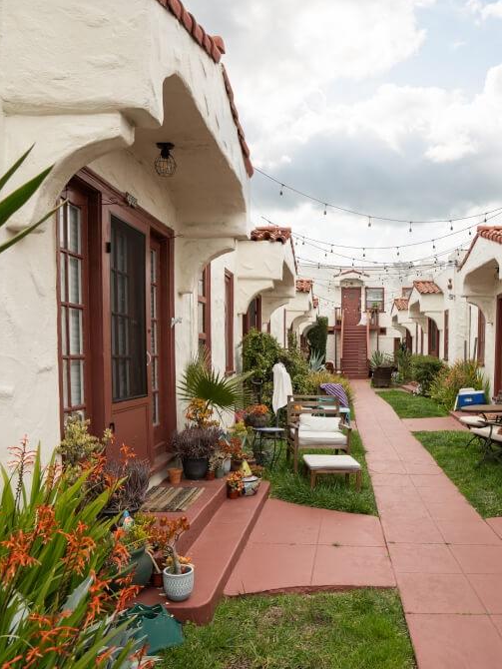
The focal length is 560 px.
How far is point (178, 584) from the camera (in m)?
3.28
